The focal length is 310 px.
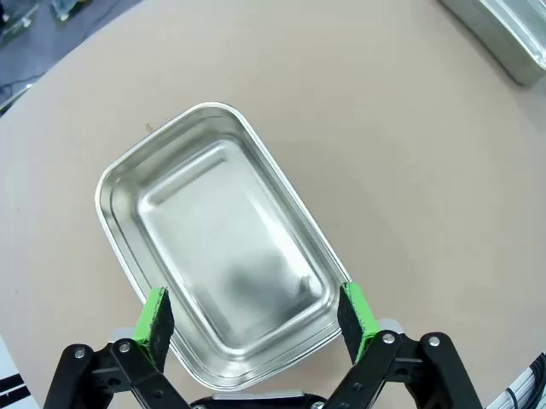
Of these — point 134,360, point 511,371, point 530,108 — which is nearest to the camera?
point 134,360

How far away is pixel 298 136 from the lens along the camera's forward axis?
259 millimetres

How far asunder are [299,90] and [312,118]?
0.030 m

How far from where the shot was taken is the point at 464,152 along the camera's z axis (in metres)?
0.250

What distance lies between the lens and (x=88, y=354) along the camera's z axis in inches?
3.36

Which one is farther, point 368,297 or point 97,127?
point 97,127

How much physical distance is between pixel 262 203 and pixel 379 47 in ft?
0.630

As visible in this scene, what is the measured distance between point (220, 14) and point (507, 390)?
507 mm

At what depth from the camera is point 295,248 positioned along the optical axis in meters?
0.248

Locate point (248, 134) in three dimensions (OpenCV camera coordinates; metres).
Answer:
(-0.017, -0.053, 0.213)

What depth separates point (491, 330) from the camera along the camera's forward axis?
0.759 ft

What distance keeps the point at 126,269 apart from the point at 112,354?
0.120 metres

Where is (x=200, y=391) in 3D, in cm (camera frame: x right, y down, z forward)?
(-6.5, 16.5, 24.1)

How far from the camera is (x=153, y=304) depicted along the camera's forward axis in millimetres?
124

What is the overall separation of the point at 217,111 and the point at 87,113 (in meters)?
0.167

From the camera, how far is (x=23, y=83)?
1124 mm

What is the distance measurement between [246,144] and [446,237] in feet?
0.630

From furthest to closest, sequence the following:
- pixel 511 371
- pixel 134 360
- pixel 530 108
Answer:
pixel 530 108, pixel 511 371, pixel 134 360

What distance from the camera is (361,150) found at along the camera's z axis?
0.255m

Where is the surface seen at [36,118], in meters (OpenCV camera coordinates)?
(-0.280, -0.107, 0.279)

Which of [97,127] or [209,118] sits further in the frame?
[97,127]

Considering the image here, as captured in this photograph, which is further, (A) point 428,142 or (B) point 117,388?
(A) point 428,142

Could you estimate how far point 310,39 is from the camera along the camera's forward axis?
0.881 ft
